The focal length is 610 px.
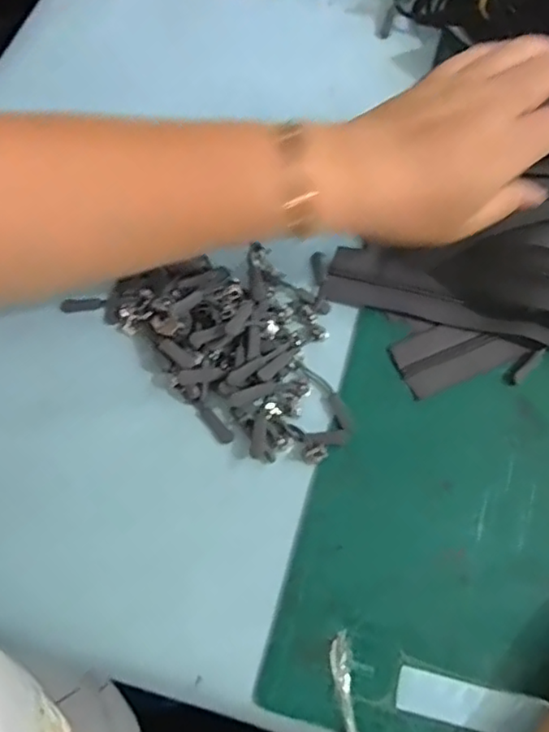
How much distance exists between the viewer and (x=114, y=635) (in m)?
0.353

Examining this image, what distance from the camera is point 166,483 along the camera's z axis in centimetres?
37.5

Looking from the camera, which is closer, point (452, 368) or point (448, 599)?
point (448, 599)

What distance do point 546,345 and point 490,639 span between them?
172 mm

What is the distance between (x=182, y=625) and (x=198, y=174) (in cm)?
23.6

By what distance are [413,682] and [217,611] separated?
4.30 inches

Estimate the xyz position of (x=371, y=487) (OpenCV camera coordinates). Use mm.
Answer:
(57, 69, 358)

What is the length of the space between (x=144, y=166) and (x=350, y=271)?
0.576 ft

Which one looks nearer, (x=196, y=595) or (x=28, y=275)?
(x=28, y=275)

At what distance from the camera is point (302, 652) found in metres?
0.337

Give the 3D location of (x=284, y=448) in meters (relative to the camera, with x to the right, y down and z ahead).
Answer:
(0.007, 0.048, 0.370)

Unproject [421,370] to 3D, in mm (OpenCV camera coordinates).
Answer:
(93, 3, 376)

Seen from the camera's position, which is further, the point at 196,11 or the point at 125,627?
the point at 196,11

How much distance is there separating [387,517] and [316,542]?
0.042 meters

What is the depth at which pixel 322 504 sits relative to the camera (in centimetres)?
36.0

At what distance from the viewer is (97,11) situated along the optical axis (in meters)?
0.488

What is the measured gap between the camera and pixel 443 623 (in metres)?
0.334

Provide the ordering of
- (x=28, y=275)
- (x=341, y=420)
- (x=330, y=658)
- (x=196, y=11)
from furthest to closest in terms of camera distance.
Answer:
1. (x=196, y=11)
2. (x=341, y=420)
3. (x=330, y=658)
4. (x=28, y=275)

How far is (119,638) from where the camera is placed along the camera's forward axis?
35.2cm

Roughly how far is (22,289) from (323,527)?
202 millimetres

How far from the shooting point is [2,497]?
1.259 ft

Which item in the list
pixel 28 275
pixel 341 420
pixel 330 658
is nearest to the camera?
pixel 28 275

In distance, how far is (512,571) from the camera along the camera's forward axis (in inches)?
13.30
